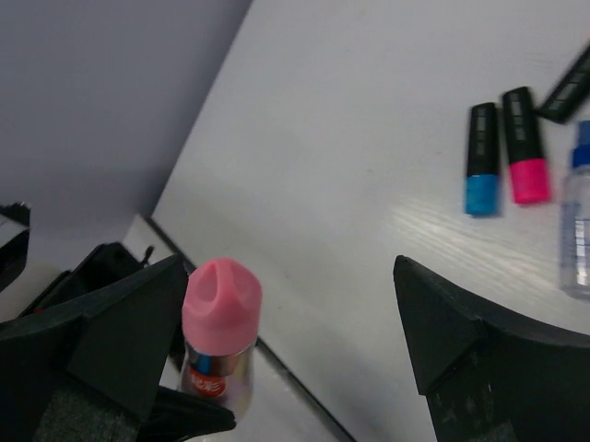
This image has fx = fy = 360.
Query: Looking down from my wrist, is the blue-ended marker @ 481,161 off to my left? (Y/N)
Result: N
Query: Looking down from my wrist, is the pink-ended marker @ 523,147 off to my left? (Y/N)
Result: N
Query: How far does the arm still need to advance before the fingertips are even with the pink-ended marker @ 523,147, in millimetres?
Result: 153 millimetres
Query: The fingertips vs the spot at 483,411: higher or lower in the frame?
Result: higher
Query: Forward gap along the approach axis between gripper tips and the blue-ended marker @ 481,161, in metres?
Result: 0.159 metres
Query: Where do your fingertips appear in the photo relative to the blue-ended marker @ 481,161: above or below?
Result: below
